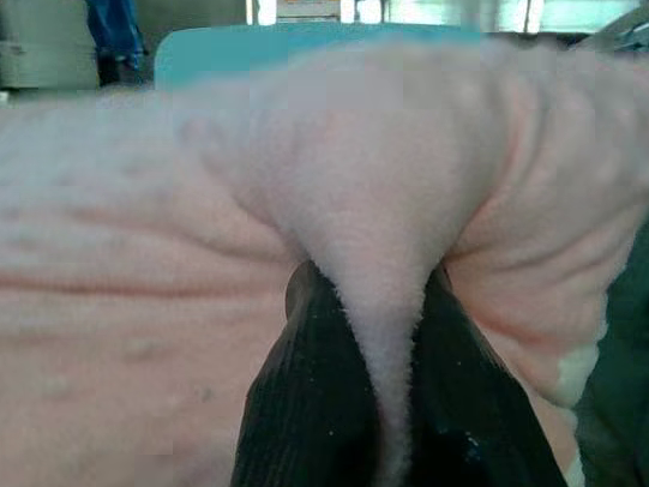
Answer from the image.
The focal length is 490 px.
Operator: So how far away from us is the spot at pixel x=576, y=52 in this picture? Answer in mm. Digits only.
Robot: 130
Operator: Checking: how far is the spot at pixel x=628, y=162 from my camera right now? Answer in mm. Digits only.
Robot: 114
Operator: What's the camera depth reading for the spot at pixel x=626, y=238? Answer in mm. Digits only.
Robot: 118
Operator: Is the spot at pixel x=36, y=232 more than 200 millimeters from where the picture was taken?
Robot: No
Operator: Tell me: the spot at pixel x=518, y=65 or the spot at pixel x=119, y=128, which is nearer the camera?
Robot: spot at pixel x=518, y=65
